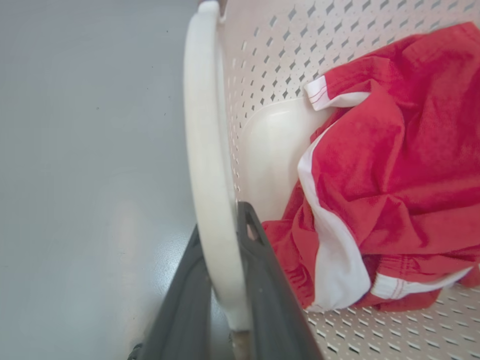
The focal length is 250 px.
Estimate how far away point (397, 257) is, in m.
0.151
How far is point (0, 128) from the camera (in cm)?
35.9
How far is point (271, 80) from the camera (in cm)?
19.5
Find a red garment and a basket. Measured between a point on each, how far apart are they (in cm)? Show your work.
Red garment: at (432, 156), depth ≈ 15.4 cm
Basket: at (265, 44), depth ≈ 16.7 cm
Difference in the image plane ≈ 13.2 cm
Depth difference = 16.7 − 15.4 = 1.3 cm
Straight-line distance = √(difference in the image plane² + depth difference²) = √(13.2² + 1.3²) = 13.3 cm
